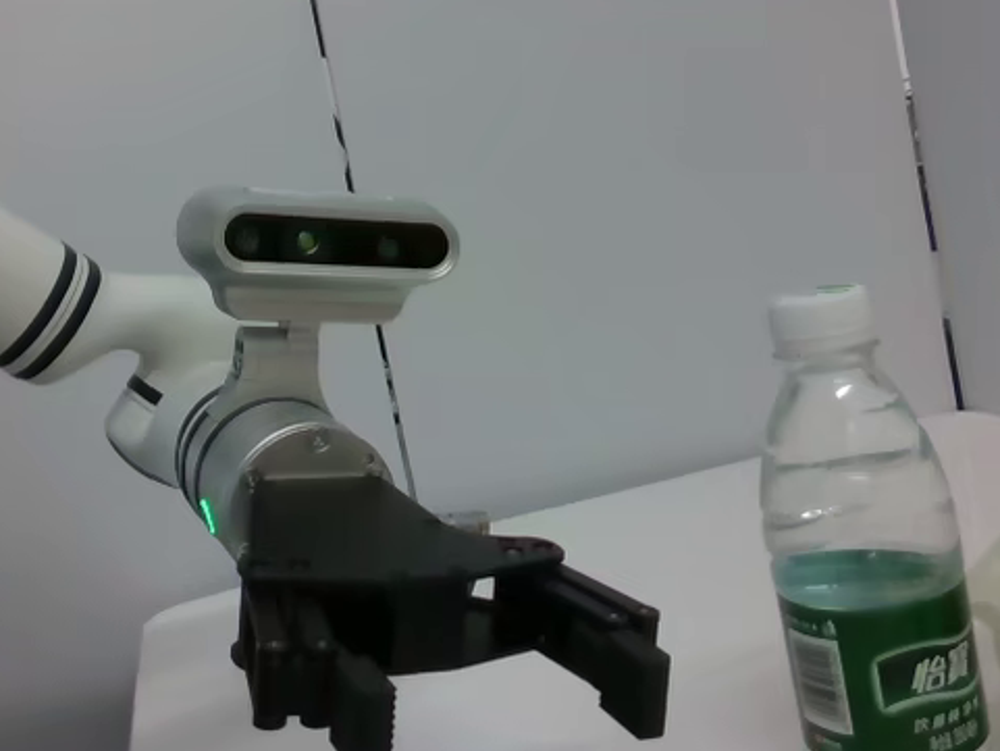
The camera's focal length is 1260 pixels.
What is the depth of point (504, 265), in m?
0.884
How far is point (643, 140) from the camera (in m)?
0.892
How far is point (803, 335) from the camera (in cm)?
40.4
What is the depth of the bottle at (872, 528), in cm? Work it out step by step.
Real size ~ 5.9 cm
Endpoints: (767, 547), (956, 513)
Size in pixels = sqrt((956 - 767)**2 + (547 - 513)**2) = 192 px
Depth = focal length * real size / size in pixels = 1260 * 5.9 / 192 = 38.7 cm
